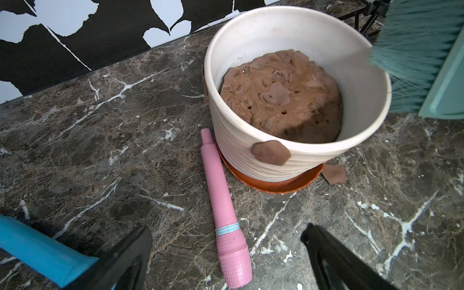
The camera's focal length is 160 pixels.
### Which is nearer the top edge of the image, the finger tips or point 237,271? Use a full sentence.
The finger tips are nearer the top of the image than point 237,271.

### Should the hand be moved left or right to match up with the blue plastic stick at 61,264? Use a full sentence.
For alignment with the blue plastic stick at 61,264, the direction of travel is left.

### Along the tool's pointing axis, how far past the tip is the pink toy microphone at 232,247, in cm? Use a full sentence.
Along the tool axis, the pink toy microphone at 232,247 sits beyond the tool tip by 7.5 cm.

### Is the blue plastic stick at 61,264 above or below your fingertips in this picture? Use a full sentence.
In the picture, the blue plastic stick at 61,264 is below the fingertips.

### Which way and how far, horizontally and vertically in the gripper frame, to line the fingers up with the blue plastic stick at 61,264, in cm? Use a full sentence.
To center the blue plastic stick at 61,264 on the tool axis, the gripper moves 22.4 cm left and 15.0 cm down.

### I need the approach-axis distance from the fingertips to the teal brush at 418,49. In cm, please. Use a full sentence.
Moving straight along its axis, the tool tip reaches the level of the teal brush at 418,49 after 12.2 cm.

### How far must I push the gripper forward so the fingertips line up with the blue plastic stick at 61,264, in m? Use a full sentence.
To be level with the blue plastic stick at 61,264, the gripper must still advance 0.063 m.

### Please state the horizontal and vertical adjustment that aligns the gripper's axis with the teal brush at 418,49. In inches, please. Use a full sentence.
The alignment correction needed for the teal brush at 418,49 in the gripper's frame is 7.6 in right and 3.6 in up.

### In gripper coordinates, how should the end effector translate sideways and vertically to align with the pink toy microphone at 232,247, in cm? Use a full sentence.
To center the pink toy microphone at 232,247 on the tool axis, the gripper moves 0.7 cm right and 13.5 cm down.

